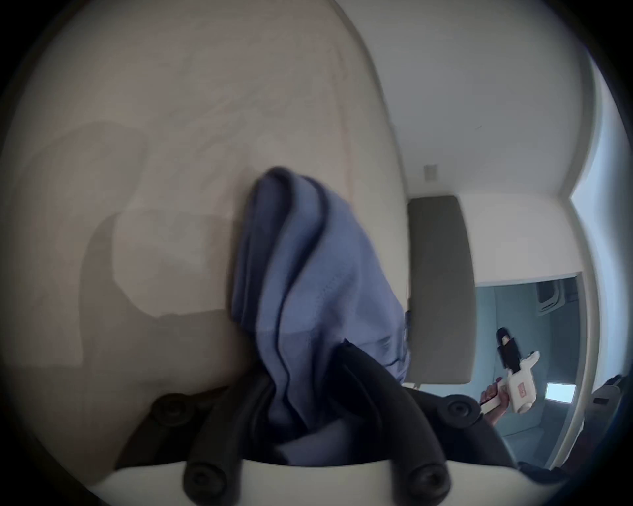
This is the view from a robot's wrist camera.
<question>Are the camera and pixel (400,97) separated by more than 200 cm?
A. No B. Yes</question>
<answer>A</answer>
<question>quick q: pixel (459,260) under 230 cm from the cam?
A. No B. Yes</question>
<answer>B</answer>
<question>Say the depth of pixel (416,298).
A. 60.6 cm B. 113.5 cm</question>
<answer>B</answer>
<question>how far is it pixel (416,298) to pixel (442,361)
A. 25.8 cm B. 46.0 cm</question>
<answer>B</answer>
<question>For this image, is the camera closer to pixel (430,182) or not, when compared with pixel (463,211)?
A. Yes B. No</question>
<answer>B</answer>
